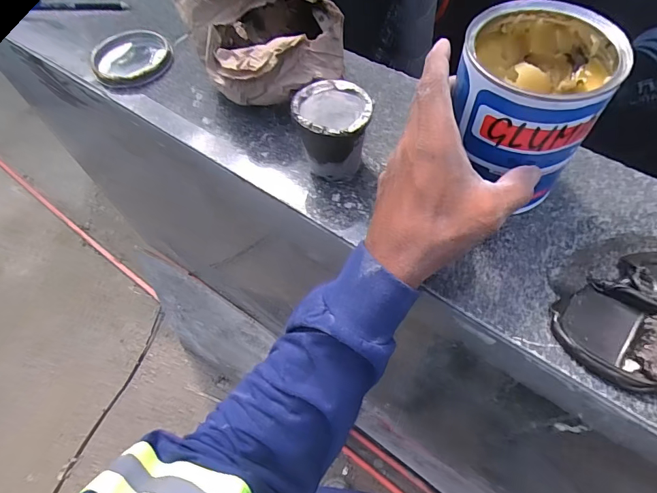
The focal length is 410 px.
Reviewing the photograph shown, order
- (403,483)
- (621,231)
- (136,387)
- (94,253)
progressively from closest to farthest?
1. (621,231)
2. (403,483)
3. (136,387)
4. (94,253)

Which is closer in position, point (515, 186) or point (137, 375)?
point (515, 186)

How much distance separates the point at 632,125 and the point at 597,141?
4.49 inches

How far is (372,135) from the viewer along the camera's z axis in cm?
40.3

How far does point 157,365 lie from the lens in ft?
4.998

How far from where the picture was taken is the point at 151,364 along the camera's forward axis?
1.522m

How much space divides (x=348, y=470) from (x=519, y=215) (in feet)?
3.929

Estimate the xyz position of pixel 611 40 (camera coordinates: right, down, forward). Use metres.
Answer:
(0.187, -0.136, 0.272)

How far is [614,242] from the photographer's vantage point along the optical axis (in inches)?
13.01

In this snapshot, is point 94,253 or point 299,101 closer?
point 299,101

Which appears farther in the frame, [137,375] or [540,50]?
[137,375]

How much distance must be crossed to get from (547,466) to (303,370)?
4.258 feet

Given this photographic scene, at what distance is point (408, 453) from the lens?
1.061 m

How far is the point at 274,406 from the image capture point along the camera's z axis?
0.310 metres

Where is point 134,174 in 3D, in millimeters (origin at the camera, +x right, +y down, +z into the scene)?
(-561, -208, 1191)

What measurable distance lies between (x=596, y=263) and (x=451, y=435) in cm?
116.3

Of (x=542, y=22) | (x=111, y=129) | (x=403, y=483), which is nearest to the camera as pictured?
(x=542, y=22)

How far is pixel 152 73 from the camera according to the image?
1.560 feet

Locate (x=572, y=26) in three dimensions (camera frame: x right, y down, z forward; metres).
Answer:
(0.175, -0.157, 0.294)

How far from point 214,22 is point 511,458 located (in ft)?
4.634

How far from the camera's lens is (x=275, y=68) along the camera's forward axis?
37.0cm

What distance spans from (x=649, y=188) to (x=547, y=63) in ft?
0.478

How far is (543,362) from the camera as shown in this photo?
0.288m
